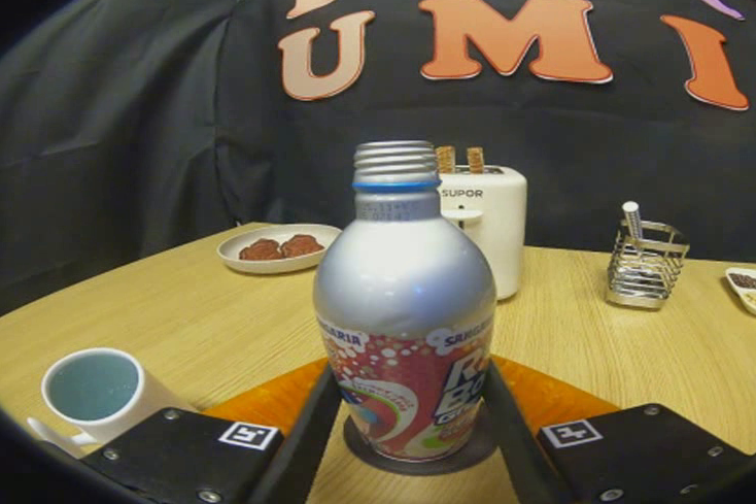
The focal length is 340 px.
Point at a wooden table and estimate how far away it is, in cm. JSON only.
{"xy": [198, 316], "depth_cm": 35.4}
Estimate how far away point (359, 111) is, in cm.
68.8
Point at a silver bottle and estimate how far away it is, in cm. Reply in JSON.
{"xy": [404, 307], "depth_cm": 9.7}
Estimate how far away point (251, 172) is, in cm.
80.3
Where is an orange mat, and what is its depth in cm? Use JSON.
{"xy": [254, 406], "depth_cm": 9.7}
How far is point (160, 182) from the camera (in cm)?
71.8
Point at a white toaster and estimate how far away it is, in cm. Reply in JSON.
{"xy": [493, 224], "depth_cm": 32.6}
